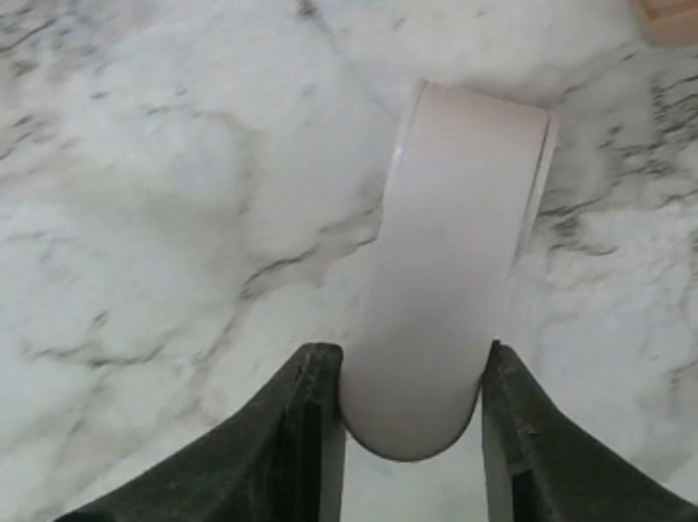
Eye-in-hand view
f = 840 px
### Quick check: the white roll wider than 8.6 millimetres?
yep

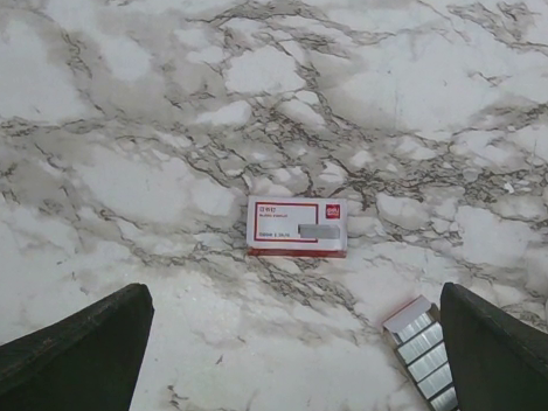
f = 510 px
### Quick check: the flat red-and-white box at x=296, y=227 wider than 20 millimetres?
yep

